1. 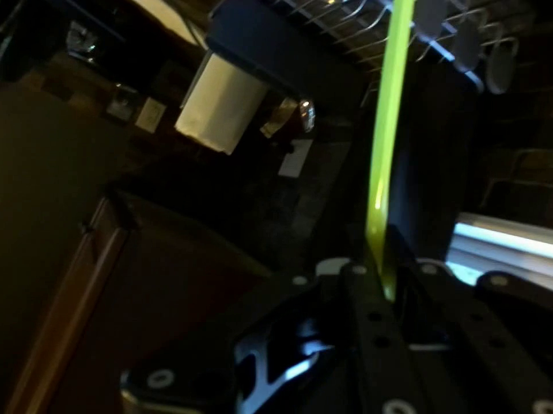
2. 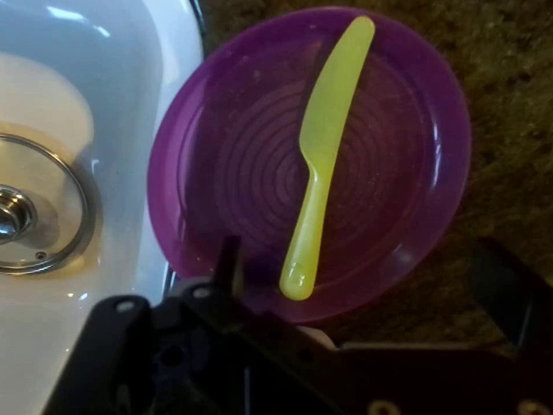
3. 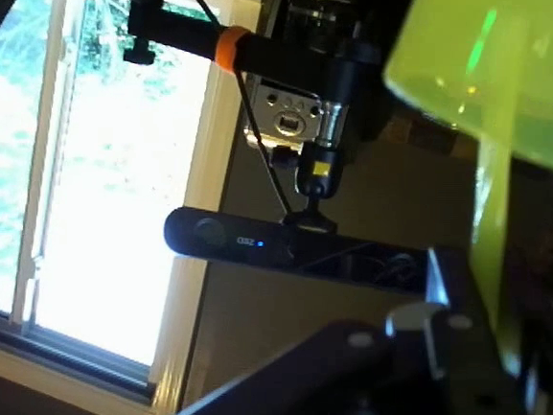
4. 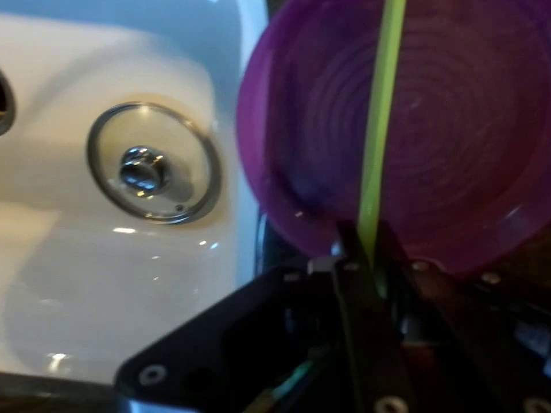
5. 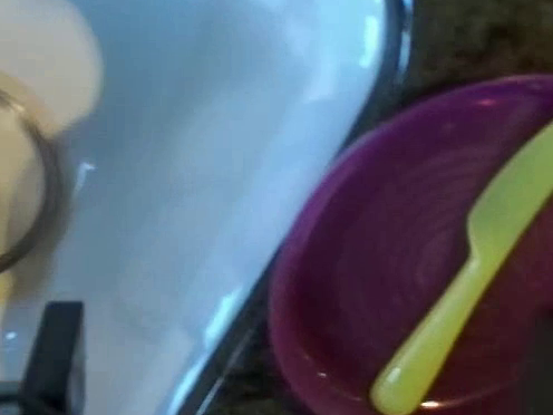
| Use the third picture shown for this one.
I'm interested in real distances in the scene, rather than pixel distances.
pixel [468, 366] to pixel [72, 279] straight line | 6 ft |
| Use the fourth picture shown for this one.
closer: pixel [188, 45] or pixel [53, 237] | pixel [188, 45] |
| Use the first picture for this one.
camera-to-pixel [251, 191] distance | 4 ft |
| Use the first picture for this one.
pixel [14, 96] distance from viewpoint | 5 ft |
